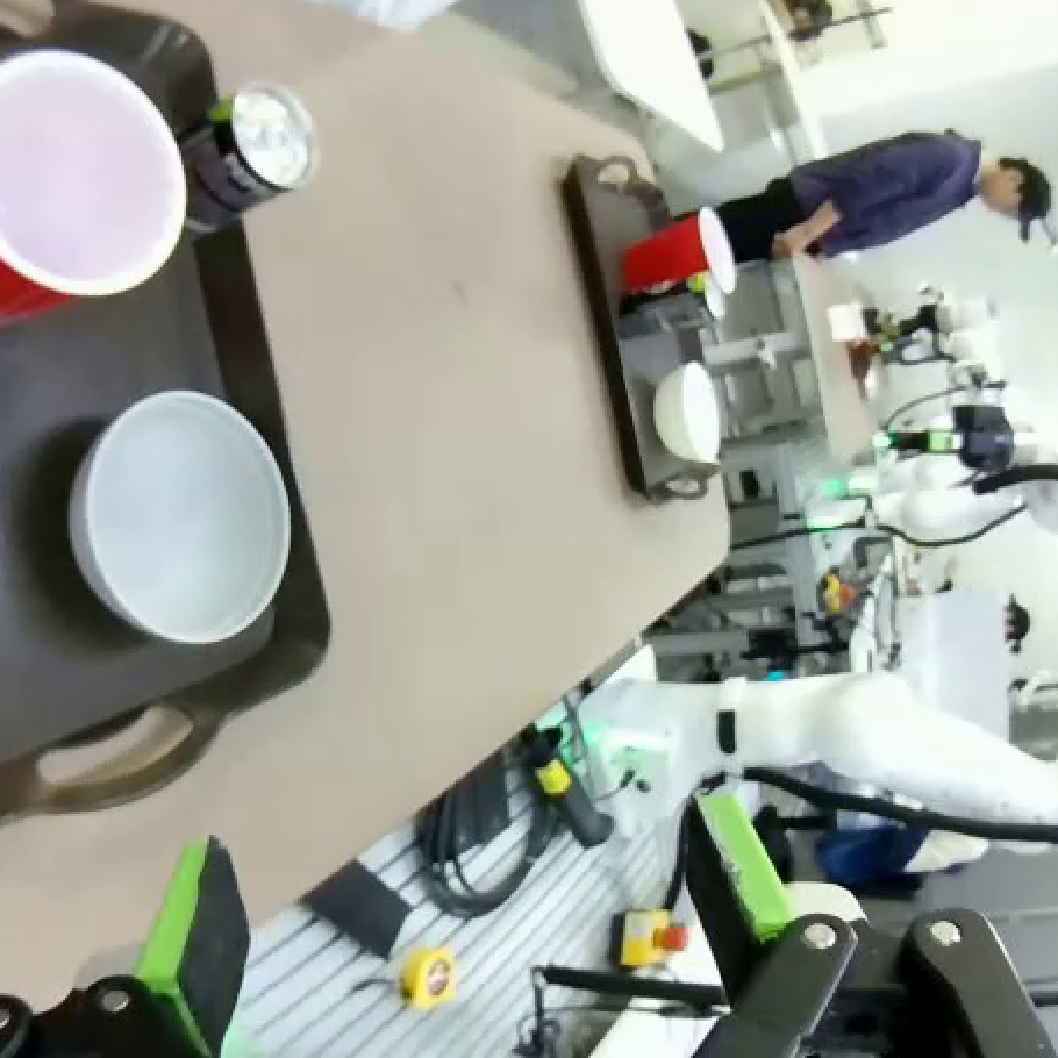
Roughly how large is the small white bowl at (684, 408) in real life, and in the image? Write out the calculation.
Physical size ~ 10.4 cm
Edges: (687, 366), (687, 459)
Apparent size = 459 - 366 = 93 px
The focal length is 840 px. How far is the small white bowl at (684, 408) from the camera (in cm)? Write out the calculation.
Distance = focal length * physical size / apparent size = 840 * 10.4 / 93 = 93.9 cm
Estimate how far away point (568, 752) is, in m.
1.008
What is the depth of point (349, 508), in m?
0.532
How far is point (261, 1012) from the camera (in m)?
0.586
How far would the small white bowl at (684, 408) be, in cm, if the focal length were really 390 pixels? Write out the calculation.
Distance = focal length * physical size / apparent size = 390 * 10.4 / 93 = 43.6 cm
